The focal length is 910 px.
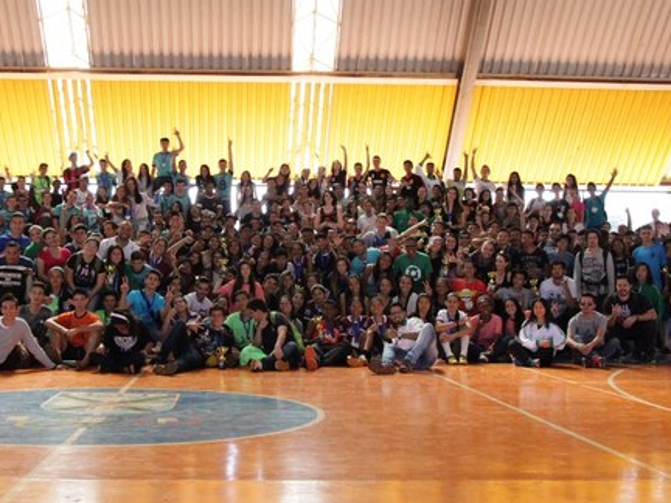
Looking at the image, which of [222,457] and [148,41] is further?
[148,41]

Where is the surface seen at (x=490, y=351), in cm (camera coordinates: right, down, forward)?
(226, 147, 1352)

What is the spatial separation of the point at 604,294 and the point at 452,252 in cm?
246

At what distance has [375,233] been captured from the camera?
51.5ft

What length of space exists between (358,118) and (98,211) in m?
7.98

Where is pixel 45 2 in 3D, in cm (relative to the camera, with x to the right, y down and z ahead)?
(-628, -541, 1955)

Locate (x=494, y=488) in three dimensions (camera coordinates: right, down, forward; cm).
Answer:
(92, 138, 533)

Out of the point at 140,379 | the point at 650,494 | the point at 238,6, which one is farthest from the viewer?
the point at 238,6

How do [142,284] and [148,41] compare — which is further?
[148,41]

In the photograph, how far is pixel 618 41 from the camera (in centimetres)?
2122

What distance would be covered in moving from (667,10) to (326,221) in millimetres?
9847

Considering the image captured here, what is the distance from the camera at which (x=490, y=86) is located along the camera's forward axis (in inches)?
858

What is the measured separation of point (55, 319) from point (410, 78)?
12057 mm

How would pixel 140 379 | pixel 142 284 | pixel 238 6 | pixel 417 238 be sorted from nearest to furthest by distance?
pixel 140 379 → pixel 142 284 → pixel 417 238 → pixel 238 6

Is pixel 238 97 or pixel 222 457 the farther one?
pixel 238 97

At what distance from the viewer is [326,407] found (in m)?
8.54

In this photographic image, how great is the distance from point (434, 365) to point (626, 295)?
3354 mm

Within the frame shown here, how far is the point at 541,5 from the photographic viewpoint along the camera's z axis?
20475 millimetres

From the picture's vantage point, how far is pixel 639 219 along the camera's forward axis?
2441 centimetres

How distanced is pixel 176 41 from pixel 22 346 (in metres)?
10.8

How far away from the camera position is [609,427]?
7.66 m

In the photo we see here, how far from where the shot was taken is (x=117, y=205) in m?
15.8

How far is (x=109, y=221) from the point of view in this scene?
14.5 metres
